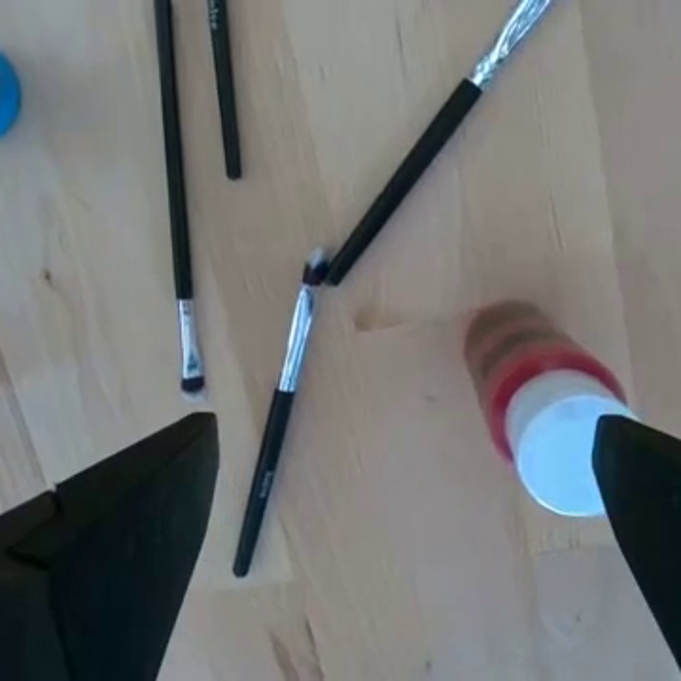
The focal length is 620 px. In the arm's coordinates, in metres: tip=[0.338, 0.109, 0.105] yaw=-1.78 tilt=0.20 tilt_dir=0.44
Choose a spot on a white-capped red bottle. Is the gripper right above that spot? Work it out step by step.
White-capped red bottle: pixel (558, 424)
Going straight down, the gripper lands at: (423, 323)
Offset right in the image ≈ 0.029 m
Offset up in the image ≈ -0.002 m
Image right, in the arm's axes = (cos(yaw), sin(yaw)) = (cos(-1.78), sin(-1.78)) = (-0.208, -0.978)
Image up, in the arm's axes = (-sin(yaw), cos(yaw)) = (0.978, -0.208)
Move = offset right × image right + offset up × image up = 0.029 × (-0.208, -0.978) + (-0.002) × (0.978, -0.208) = (-0.008, -0.028) m
New position = tip + move = (0.338, 0.109) + (-0.008, -0.028) = (0.330, 0.081) m
Length of the move = √((-0.008)² + (-0.028)²) = 0.029 m
Lined up (within 0.02 m)? 0.029 ≥ 0.02, so no
